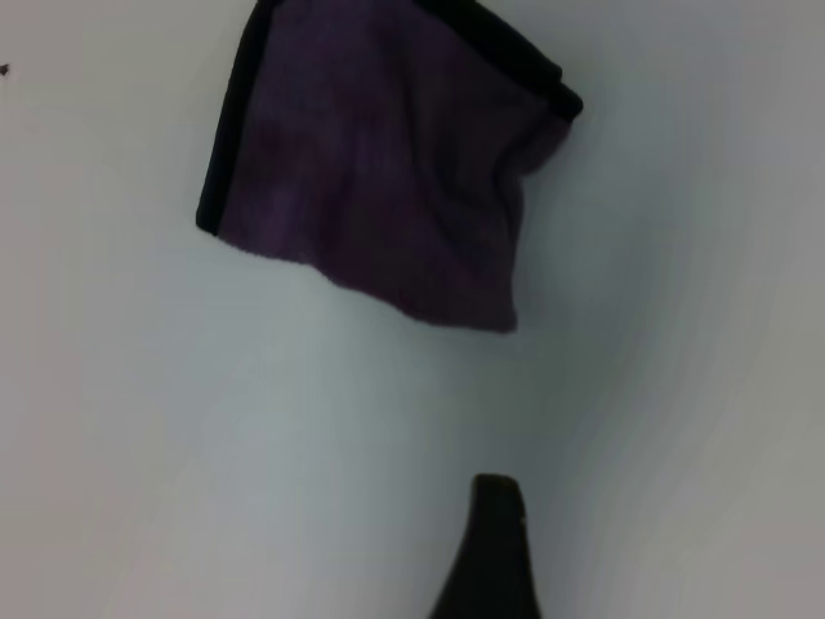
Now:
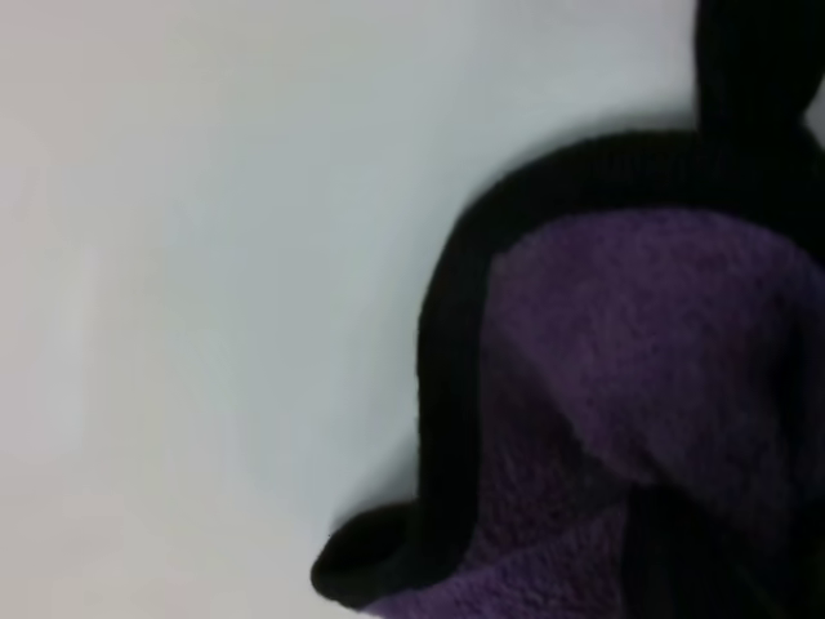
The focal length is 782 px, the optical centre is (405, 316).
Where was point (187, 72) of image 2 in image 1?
out of view
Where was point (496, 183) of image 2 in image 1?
out of view
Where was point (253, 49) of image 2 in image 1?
out of view
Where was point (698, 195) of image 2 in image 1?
out of view
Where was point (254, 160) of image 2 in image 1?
out of view
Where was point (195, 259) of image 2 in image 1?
out of view
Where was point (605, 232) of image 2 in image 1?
out of view
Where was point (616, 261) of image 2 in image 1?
out of view
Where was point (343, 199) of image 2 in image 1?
out of view
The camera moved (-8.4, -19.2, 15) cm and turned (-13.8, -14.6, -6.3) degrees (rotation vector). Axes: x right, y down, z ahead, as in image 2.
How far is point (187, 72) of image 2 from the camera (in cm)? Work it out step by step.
Same point in image 1: out of view, so can't triangulate
Estimated depth ≈ 11.2 cm
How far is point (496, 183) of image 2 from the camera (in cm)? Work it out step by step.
Same point in image 1: out of view, so can't triangulate
Estimated depth ≈ 11.5 cm
